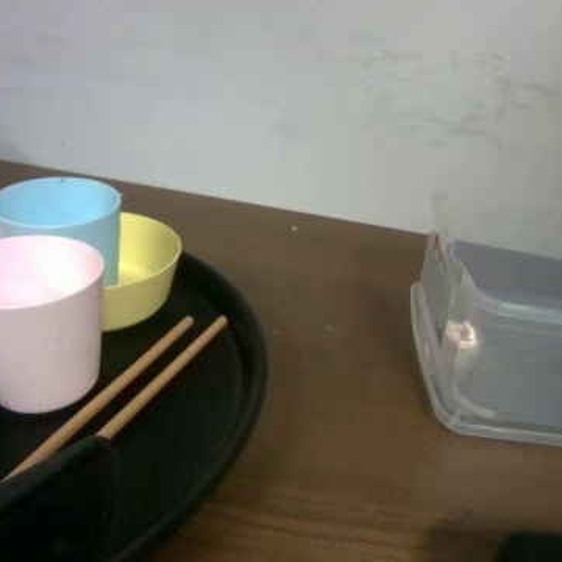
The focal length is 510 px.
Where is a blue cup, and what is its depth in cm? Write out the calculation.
Position in the image: (67, 208)
Edges: (6, 187), (119, 240)
Apparent size = sqrt((119 - 6)^2 + (240 - 187)^2) = 125 px
Physical size ≈ 8.1 cm
Distance from the camera = focal length * physical size / apparent size = 510 * 8.1 / 125 = 33.0 cm
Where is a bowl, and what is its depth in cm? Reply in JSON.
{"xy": [150, 241], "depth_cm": 41.4}
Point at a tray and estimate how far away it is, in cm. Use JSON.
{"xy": [181, 442], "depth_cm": 29.1}
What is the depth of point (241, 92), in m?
0.557
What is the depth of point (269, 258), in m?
0.510
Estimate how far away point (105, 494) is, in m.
0.091
